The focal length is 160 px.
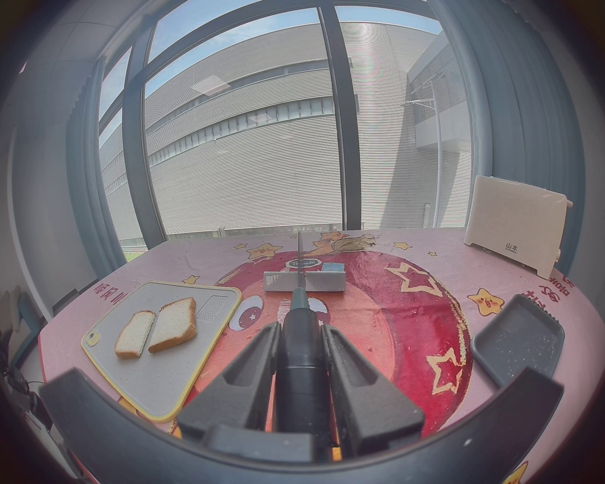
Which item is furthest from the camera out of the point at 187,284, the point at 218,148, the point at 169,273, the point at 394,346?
the point at 218,148

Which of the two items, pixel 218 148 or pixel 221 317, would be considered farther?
pixel 218 148

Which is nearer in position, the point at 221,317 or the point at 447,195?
the point at 221,317

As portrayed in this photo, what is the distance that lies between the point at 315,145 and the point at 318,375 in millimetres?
797

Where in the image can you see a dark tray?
(518,337)

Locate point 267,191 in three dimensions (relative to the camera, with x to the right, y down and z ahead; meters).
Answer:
(-0.172, -0.253, 0.792)

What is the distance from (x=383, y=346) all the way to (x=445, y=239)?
1.127 ft

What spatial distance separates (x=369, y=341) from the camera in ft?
0.462

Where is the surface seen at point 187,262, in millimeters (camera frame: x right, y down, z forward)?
(-281, 48, 351)

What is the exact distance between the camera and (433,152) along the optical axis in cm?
57.4

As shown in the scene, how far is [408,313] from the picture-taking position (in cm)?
16.3

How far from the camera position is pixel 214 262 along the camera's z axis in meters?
0.337

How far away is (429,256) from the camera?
10.44 inches

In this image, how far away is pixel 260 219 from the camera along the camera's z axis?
861mm

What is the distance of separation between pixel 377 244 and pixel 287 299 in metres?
0.240

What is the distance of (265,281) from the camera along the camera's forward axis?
23.0 cm

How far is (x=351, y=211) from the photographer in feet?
2.153

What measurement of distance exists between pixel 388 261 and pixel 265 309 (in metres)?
0.223
